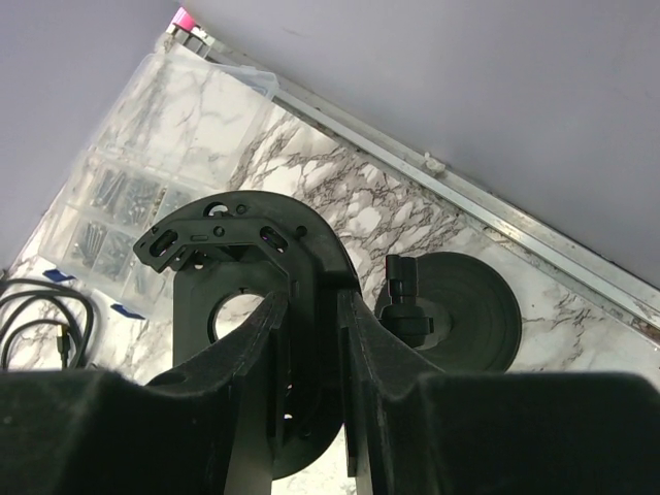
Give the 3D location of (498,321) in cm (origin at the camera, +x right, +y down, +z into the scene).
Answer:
(12.3, 5.3, 30.0)

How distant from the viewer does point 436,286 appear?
31.9cm

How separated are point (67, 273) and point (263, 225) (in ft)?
1.272

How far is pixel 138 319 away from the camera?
43.2 cm

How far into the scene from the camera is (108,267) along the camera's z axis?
0.452 meters

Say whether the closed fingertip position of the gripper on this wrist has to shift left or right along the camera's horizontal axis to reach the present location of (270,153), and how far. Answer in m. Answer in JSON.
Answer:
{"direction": "left", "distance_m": 0.057}

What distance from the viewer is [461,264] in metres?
0.315

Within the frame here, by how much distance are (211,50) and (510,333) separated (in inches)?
17.63

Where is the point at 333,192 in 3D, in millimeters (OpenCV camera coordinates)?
(1, -53, 376)

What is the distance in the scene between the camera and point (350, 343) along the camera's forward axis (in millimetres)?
95

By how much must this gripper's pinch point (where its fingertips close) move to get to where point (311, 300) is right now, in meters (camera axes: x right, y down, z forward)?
(-0.002, -0.001, 0.002)

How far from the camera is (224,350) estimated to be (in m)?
0.091

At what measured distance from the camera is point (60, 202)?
517 millimetres

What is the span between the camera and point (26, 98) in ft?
1.449

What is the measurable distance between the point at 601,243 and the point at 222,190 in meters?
0.348

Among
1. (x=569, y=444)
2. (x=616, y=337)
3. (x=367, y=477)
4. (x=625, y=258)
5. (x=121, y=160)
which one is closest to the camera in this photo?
(x=569, y=444)

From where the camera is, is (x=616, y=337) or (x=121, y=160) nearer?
(x=616, y=337)

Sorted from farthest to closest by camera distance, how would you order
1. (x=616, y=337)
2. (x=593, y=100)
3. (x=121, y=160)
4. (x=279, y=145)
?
(x=121, y=160)
(x=279, y=145)
(x=616, y=337)
(x=593, y=100)

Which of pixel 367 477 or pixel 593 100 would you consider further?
pixel 593 100

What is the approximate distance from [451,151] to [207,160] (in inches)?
9.98

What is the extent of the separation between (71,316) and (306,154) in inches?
13.16

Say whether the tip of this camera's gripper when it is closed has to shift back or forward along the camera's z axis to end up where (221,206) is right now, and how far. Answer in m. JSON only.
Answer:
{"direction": "forward", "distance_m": 0.022}

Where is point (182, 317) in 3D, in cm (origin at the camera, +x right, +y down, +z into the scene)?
(-6.3, 2.8, 16.9)

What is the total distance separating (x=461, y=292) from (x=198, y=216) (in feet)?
0.713

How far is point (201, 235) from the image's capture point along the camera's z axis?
16.0 cm

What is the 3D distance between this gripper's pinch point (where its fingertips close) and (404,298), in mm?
50

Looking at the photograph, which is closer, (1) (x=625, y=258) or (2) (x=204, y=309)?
(2) (x=204, y=309)
